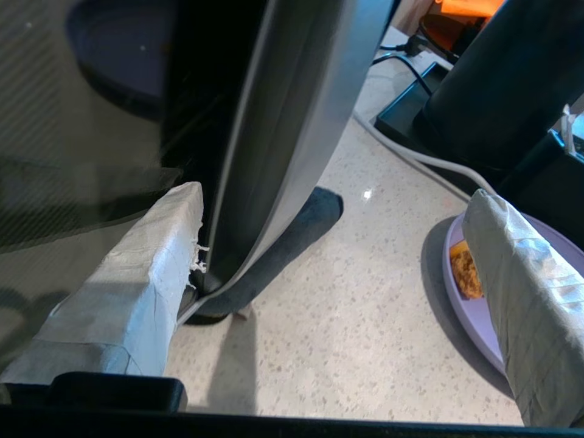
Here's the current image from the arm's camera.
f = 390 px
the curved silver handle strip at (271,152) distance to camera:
0.122m.
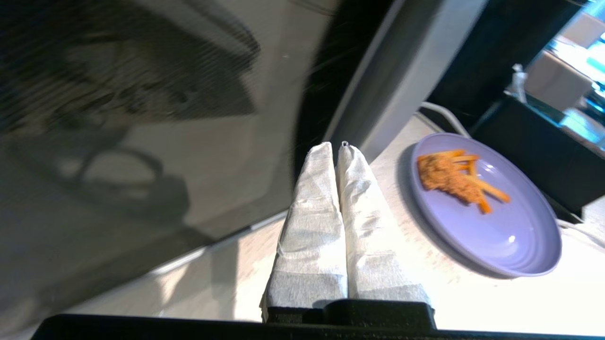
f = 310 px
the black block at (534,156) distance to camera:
0.412m.
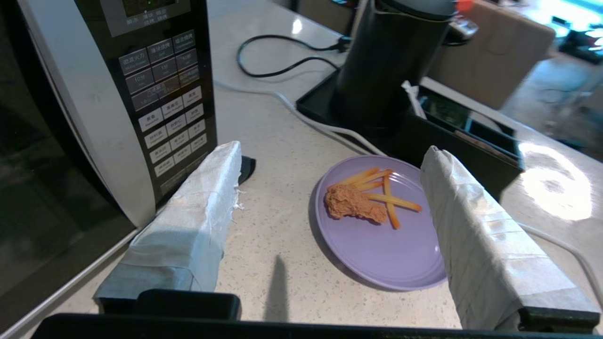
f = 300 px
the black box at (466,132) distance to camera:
0.420m.
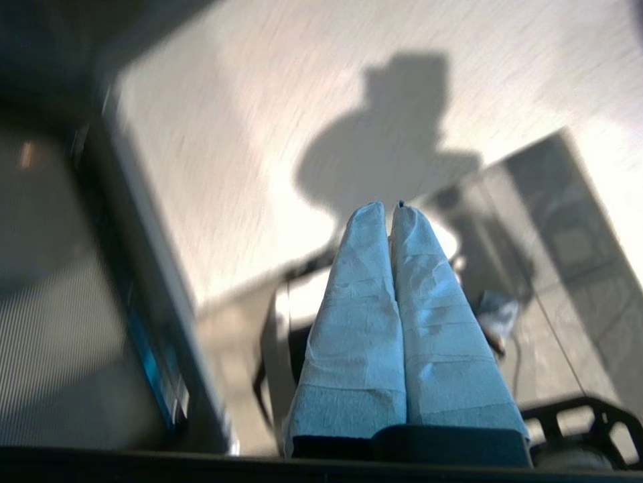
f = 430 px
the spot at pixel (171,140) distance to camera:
0.434m.
